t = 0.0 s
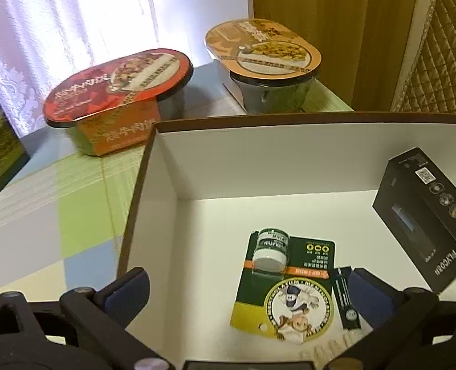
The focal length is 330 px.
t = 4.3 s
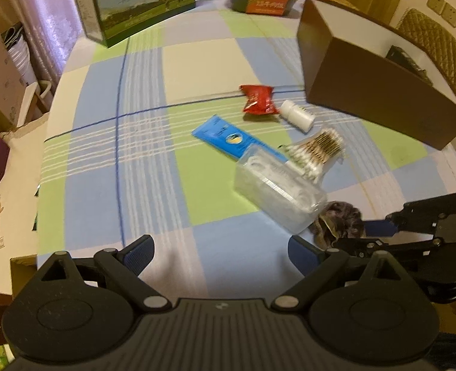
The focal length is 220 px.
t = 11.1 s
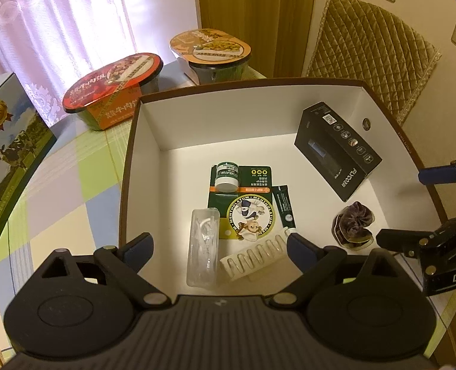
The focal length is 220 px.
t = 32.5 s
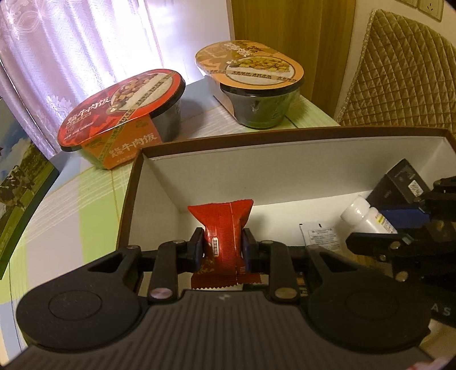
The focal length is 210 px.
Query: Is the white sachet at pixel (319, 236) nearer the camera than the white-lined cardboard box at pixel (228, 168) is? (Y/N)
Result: N.
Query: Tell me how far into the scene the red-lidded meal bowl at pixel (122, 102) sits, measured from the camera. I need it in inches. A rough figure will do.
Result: 10 inches.
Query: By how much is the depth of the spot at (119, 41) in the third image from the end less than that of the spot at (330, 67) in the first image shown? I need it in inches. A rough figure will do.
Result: 15 inches.
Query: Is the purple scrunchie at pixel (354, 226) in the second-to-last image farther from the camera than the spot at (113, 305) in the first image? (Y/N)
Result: Y.
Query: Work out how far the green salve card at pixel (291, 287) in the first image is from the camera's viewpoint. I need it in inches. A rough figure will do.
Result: 12 inches.
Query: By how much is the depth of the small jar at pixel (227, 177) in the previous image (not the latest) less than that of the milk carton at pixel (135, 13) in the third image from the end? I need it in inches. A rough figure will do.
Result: 2 inches.
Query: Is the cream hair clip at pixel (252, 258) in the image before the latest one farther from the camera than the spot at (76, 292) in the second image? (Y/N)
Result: Y.
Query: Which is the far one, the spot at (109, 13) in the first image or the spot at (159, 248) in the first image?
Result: The spot at (109, 13) in the first image.
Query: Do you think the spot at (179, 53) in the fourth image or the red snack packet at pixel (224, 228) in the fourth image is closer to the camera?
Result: The red snack packet at pixel (224, 228) in the fourth image.
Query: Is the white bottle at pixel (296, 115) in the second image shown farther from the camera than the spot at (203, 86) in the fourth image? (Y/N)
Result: N.
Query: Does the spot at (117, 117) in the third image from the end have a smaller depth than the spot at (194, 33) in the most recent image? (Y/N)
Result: Y.
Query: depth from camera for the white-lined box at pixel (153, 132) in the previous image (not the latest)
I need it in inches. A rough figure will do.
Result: 12 inches.
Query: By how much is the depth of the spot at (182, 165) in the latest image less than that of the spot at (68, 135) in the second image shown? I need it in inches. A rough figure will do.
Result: 3 inches.
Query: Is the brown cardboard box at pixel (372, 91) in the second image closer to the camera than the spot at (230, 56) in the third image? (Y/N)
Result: Y.
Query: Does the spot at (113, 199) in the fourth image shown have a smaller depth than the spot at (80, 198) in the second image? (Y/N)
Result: N.
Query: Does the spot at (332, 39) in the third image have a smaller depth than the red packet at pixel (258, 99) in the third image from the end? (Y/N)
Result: N.
